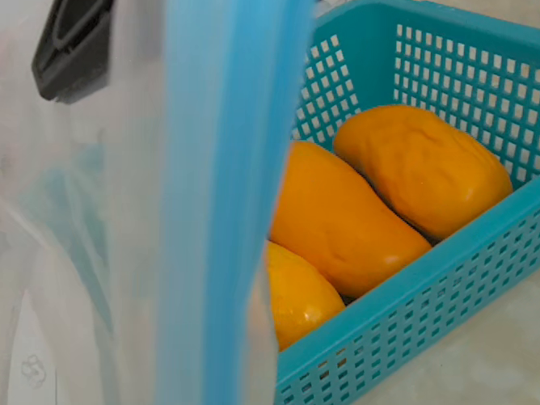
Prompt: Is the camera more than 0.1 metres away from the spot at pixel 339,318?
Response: yes

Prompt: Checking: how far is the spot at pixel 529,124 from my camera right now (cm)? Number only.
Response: 39.0

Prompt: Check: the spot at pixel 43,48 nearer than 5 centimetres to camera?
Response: no

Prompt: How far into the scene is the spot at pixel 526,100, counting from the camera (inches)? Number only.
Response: 15.2

